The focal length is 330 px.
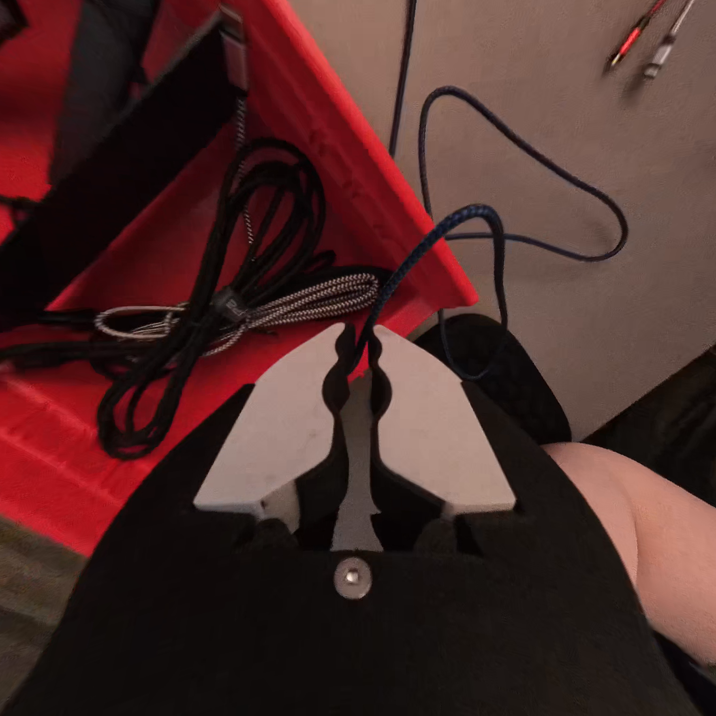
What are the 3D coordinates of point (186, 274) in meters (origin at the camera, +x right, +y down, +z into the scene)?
(-0.108, -0.054, 0.207)

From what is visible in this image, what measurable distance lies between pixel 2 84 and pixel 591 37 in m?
0.326

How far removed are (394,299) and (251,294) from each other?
0.084 meters

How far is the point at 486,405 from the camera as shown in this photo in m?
0.087

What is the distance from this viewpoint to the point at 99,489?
0.571ft

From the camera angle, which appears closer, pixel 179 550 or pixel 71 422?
pixel 179 550

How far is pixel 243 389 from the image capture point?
94 millimetres

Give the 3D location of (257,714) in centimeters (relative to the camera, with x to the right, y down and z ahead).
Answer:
(-1.2, 4.2, 3.9)

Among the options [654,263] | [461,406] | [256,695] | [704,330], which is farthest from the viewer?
[704,330]

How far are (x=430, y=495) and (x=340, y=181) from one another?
14.4 cm

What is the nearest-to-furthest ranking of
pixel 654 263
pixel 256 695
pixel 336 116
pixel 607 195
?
pixel 256 695
pixel 336 116
pixel 607 195
pixel 654 263

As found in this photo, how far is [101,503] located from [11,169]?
0.185 meters

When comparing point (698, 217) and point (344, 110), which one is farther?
point (698, 217)

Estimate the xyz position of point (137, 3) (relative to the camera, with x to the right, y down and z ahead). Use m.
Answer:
(-0.085, -0.137, 0.124)

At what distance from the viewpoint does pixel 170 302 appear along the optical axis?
0.212 meters

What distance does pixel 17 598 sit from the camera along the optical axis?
3.978 feet

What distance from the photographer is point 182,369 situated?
180 millimetres

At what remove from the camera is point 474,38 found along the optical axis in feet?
0.600

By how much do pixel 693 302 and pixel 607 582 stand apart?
1.081 feet

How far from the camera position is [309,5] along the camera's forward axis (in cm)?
16.9

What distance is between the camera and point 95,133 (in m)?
0.154

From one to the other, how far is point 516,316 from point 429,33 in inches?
7.36

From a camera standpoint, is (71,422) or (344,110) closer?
(344,110)
